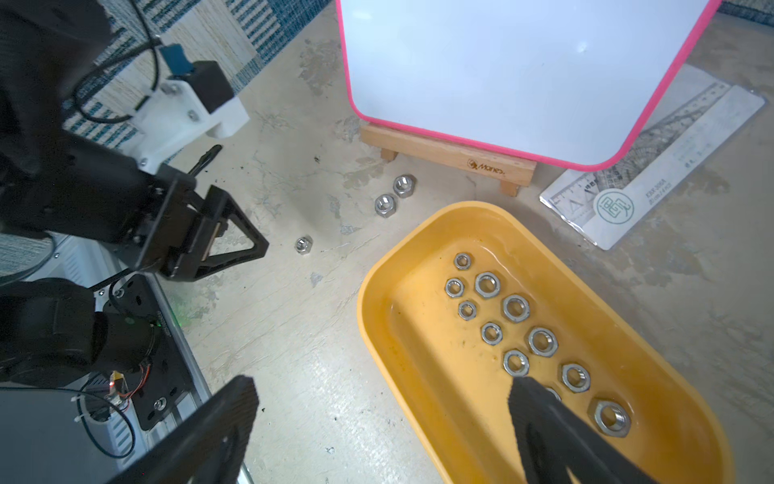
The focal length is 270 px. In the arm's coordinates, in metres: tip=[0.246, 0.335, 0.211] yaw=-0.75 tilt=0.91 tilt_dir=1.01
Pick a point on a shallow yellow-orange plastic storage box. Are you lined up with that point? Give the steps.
Shallow yellow-orange plastic storage box: pixel (447, 378)
Going straight down, the gripper lands at: (430, 379)
Gap right in the picture: about 0.016 m
Gap up in the picture: about 0.002 m
Picture right, in the arm's axes = (cos(yaw), sin(yaw)) = (cos(-0.75), sin(-0.75)) = (0.732, -0.682)
Picture up, in the arm's axes = (-sin(yaw), cos(yaw)) = (0.682, 0.732)
Move = gap right * picture right + gap up * picture up = 0.016 * (0.732, -0.682) + 0.002 * (0.682, 0.732) = (0.013, -0.009) m
Goal = tip + move = (0.246, 0.335) + (0.013, -0.009) = (0.259, 0.326) m
Distance to move = sqrt(0.013^2 + (-0.009)^2) = 0.016 m
Lined up (within 0.02 m)? 0.016 < 0.02, so yes
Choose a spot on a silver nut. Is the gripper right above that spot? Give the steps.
Silver nut: pixel (404, 184)
Going straight down, the gripper lands at: (430, 379)
Gap right in the picture: about -0.020 m
Gap up in the picture: about 0.217 m
Picture right, in the arm's axes = (cos(yaw), sin(yaw)) = (cos(-0.75), sin(-0.75)) = (0.732, -0.682)
Picture up, in the arm's axes = (-sin(yaw), cos(yaw)) = (0.682, 0.732)
Move = gap right * picture right + gap up * picture up = -0.020 * (0.732, -0.682) + 0.217 * (0.682, 0.732) = (0.133, 0.172) m
Goal = tip + move = (0.246, 0.335) + (0.133, 0.172) = (0.379, 0.507) m
Distance to move = sqrt(0.133^2 + 0.172^2) = 0.217 m
Lined up (within 0.02 m)? 0.217 >= 0.02, so no
